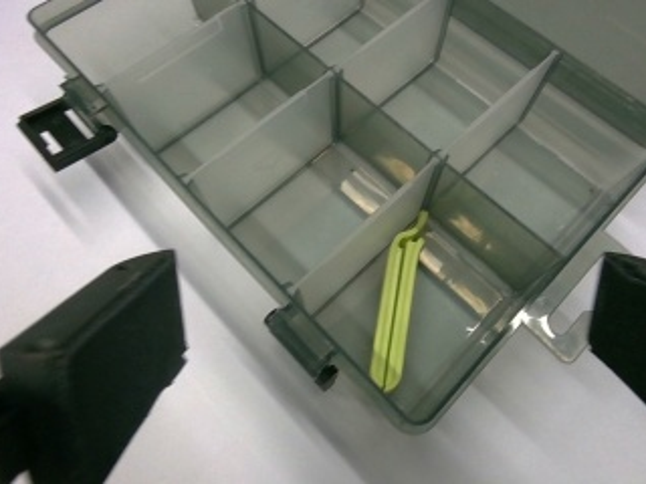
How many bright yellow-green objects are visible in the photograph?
There is one bright yellow-green object visible.
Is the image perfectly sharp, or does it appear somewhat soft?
The image appears somewhat soft, with limited fine detail.
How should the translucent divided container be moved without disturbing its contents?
Keep it level and move it slowly.
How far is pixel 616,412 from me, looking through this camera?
~14.2 centimeters.
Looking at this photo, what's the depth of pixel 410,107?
~19.1 centimeters.
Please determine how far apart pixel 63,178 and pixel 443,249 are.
~15.7 centimeters.
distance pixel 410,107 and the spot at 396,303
~9.0 centimeters.
